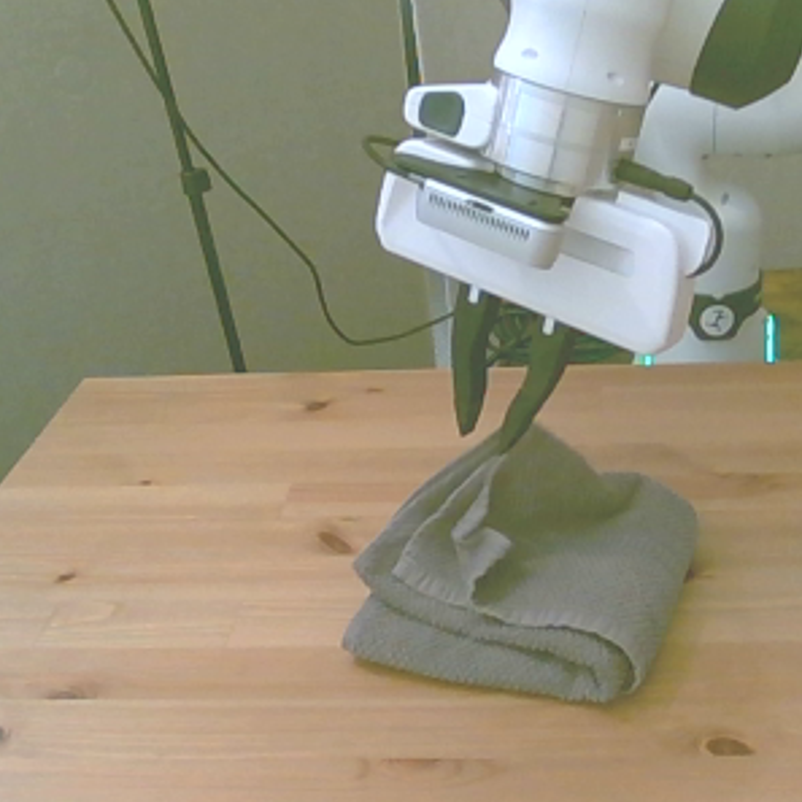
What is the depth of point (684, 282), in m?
0.59
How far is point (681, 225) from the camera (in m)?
0.57
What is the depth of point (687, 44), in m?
0.61
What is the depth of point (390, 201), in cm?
63.7
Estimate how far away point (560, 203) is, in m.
0.58
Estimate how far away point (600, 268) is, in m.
0.58
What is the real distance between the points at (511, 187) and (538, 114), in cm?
4.7
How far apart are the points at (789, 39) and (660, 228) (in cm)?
14.9
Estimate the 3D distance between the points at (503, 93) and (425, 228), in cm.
10.6
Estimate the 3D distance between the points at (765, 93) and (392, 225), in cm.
23.9
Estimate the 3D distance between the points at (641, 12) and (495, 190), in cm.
12.3
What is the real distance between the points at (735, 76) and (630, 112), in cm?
8.9
